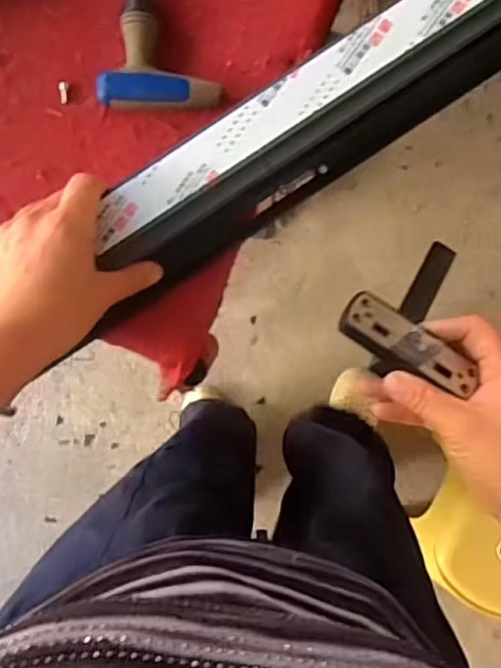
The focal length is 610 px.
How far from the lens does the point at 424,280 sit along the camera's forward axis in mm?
487

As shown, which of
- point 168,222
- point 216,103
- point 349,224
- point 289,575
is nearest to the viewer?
point 289,575

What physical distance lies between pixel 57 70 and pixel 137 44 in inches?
2.76

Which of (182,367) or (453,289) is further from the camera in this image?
(453,289)

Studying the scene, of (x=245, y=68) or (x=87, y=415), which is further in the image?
(x=87, y=415)

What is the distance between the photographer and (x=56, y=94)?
47.4 centimetres

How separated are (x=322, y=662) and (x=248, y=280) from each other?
1.134m

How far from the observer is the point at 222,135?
414 millimetres

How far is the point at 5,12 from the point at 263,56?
0.202 metres

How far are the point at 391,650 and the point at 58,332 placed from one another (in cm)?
25.8

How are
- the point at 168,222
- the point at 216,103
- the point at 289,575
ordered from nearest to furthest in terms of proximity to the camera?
1. the point at 289,575
2. the point at 168,222
3. the point at 216,103

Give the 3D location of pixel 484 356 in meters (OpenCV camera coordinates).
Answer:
(0.150, 0.014, 0.390)

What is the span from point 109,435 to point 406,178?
0.832m

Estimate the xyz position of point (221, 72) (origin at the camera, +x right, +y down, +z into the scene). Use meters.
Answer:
(-0.023, -0.204, 0.473)

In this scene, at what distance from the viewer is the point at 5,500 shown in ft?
4.323

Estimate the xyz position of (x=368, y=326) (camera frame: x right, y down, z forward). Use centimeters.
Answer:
(7.8, -0.5, 40.1)

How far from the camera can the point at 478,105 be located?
1326 mm

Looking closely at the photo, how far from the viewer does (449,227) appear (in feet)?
4.332

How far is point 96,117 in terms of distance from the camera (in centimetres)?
47.5

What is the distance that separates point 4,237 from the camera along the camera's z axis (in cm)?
38.0

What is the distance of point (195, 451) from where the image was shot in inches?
26.32

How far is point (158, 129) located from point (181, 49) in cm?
6.4
